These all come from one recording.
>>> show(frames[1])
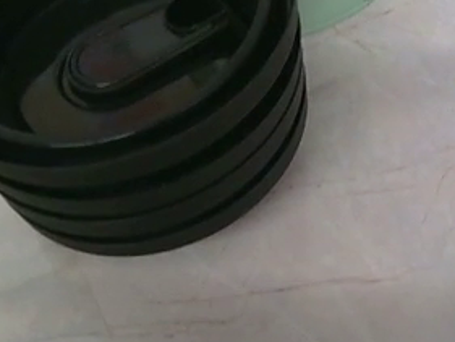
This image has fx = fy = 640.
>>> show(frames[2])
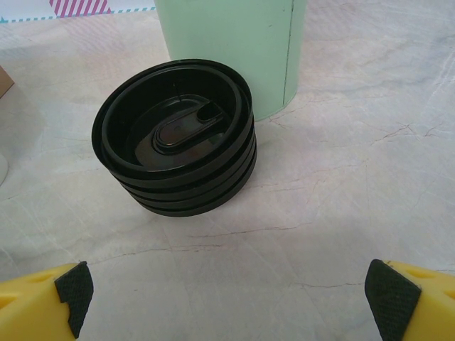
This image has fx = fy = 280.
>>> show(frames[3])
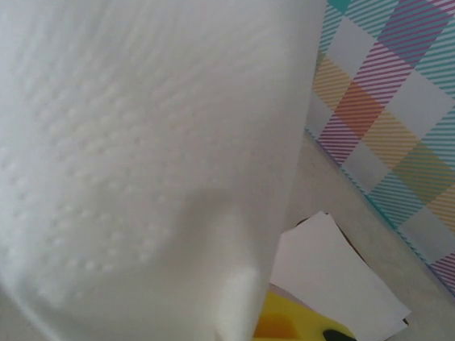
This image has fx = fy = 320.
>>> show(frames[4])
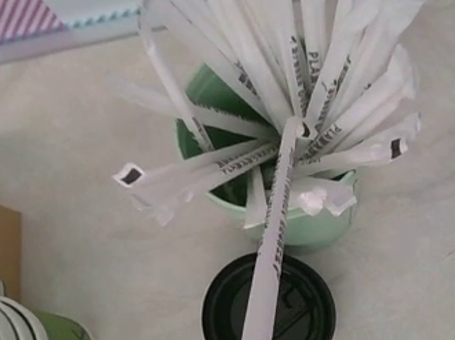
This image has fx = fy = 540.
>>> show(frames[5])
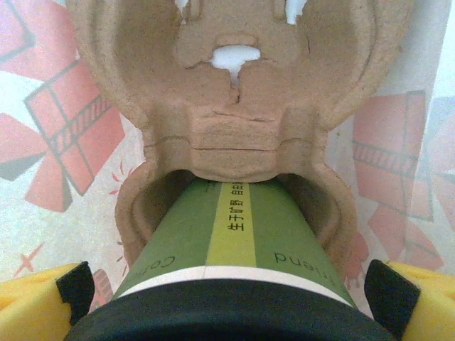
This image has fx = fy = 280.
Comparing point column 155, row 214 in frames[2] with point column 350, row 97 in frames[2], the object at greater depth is point column 350, row 97 in frames[2].
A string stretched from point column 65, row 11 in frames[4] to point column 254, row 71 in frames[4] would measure 30cm.
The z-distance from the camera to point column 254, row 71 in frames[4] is 30cm.
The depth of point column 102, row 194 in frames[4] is 47cm.
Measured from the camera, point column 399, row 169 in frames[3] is 62cm away.
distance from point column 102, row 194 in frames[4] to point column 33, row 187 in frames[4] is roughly 7cm
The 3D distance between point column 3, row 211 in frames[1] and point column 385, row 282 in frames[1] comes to 11cm.
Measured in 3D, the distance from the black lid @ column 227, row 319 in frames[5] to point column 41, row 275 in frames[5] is 6cm.
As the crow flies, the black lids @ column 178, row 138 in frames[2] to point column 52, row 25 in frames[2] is 35cm.
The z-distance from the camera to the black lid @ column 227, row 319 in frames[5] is 5cm.
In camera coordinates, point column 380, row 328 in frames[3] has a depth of 46cm.
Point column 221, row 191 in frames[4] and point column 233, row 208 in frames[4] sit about 2cm from each other.
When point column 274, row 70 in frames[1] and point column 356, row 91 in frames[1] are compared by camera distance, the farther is point column 356, row 91 in frames[1].
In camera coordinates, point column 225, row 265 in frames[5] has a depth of 6cm.
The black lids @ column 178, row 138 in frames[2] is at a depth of 16cm.
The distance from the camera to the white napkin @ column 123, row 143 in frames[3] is 5cm.
